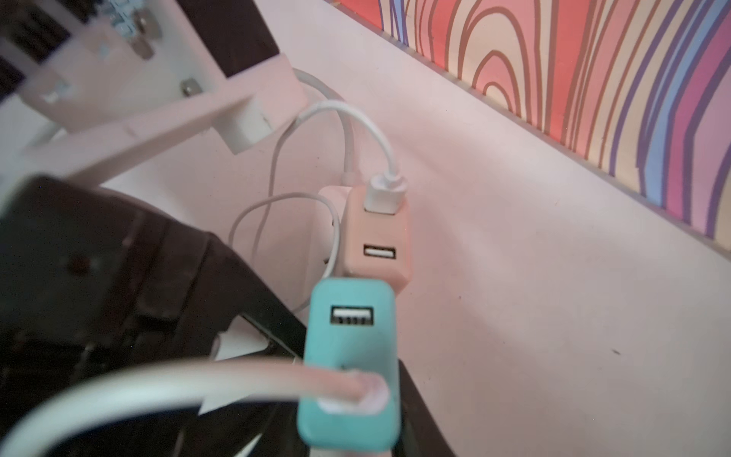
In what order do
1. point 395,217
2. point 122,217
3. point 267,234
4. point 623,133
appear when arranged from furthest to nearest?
point 623,133 > point 267,234 > point 395,217 > point 122,217

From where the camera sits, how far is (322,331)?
74mm

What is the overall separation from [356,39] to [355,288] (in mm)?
297

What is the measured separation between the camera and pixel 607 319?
0.540 ft

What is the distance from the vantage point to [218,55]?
77 millimetres

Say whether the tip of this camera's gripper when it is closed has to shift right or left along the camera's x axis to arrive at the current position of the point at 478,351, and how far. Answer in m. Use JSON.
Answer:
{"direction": "right", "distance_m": 0.073}

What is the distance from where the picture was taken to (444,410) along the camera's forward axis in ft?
0.446

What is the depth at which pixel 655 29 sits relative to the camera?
0.183 m

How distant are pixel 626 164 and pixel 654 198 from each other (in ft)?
0.122

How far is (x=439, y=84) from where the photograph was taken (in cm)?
26.0

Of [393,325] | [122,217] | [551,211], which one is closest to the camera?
[122,217]

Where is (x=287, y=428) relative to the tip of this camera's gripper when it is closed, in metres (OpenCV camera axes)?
(-0.017, -0.003, -0.030)

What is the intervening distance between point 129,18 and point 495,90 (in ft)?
1.013

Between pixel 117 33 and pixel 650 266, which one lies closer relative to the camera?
pixel 117 33

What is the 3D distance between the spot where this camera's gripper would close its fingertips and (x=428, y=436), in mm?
38

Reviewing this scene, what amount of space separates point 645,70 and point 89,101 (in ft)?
1.082

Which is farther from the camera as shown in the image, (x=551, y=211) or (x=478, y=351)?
(x=551, y=211)

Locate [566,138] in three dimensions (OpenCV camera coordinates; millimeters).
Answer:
(213, -83, 254)

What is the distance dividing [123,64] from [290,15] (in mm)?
300

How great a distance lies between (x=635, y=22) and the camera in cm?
18.7

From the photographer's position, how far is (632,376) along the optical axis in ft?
0.493

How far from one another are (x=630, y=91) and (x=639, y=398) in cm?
21.2

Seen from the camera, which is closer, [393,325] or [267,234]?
[393,325]

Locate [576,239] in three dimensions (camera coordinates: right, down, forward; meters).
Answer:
(0.166, 0.008, 0.190)

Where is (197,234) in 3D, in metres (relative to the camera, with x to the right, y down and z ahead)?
(-0.045, 0.002, 0.073)

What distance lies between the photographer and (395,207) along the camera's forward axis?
3.79 inches

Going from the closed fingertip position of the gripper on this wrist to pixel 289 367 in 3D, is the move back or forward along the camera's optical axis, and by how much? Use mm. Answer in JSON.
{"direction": "back", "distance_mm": 38}
